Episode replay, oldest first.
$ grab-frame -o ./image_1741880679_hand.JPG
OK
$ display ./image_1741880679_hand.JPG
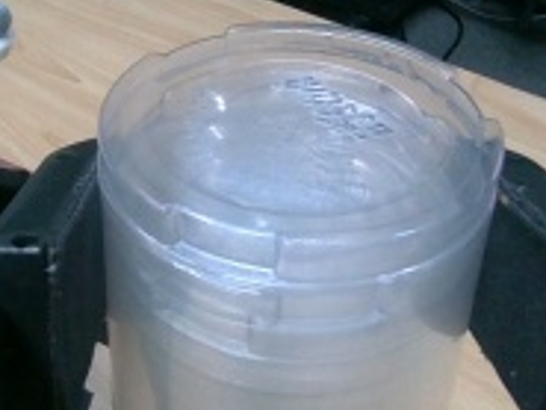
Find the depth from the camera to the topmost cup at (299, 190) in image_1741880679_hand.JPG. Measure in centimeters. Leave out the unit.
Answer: 7.7
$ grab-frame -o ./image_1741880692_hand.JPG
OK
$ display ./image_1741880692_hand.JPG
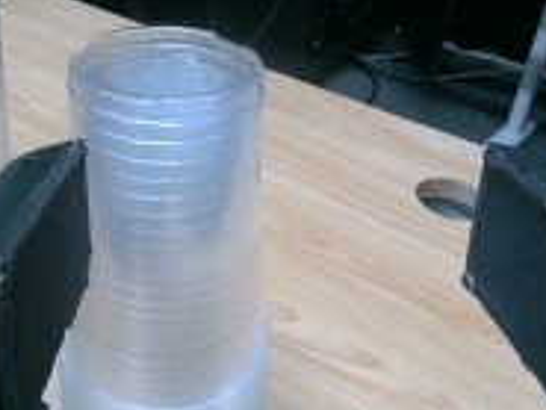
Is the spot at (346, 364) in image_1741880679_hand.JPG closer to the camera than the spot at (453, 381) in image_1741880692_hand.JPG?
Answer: Yes
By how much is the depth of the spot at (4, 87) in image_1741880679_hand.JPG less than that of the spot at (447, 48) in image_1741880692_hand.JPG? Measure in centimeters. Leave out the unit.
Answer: 180.8
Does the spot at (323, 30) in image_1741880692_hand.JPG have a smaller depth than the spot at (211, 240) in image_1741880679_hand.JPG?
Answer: No
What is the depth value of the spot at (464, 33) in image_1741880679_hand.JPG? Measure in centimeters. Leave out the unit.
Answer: 185.1
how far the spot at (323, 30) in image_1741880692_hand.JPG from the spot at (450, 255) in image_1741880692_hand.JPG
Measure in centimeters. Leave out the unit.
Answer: 167.7
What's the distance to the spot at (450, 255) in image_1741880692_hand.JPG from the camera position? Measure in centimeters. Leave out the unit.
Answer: 40.1
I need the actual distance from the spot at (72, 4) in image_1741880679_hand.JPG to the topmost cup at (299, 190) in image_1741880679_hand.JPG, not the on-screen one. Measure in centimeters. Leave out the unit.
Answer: 52.0
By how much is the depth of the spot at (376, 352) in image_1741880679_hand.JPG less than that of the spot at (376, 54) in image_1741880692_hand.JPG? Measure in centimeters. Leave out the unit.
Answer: 214.9
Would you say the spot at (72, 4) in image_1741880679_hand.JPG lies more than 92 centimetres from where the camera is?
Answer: No
